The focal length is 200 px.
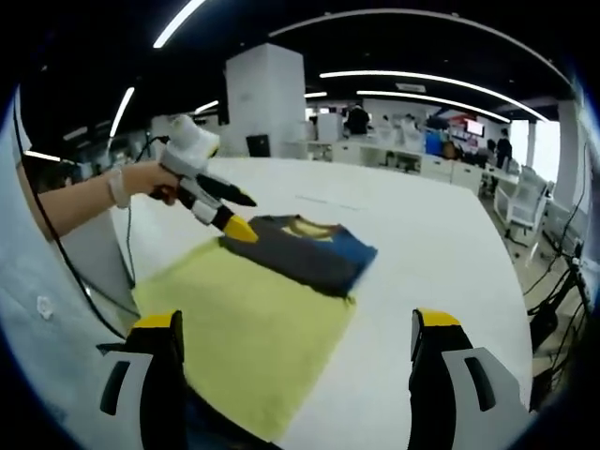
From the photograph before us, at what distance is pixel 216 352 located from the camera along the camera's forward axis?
213mm

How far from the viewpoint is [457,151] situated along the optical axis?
162.9cm

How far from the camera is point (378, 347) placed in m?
0.211

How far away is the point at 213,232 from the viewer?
1.676ft

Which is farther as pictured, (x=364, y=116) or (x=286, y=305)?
(x=364, y=116)

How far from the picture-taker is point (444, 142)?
169.6cm

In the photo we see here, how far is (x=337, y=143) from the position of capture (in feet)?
7.881

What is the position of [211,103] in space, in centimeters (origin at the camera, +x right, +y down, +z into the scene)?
(-242.4, -348.6, 454.8)

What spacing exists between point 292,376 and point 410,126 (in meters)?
6.304

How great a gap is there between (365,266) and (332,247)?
0.088 m

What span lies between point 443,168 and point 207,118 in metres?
5.910

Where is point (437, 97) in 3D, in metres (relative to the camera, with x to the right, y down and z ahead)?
(4.259, -3.874, 3.904)

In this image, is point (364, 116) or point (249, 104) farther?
point (364, 116)

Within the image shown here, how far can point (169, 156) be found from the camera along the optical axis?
0.699 feet

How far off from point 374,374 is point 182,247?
48.9 cm

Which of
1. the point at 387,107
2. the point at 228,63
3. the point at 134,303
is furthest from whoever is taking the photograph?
the point at 387,107

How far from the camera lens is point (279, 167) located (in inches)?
45.86

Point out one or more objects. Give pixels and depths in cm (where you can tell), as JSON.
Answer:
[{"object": "cable", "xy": [67, 262]}, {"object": "template", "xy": [253, 319], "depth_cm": 26.8}, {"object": "white table", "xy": [440, 234], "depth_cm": 42.9}, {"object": "garment", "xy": [300, 247], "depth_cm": 42.0}]
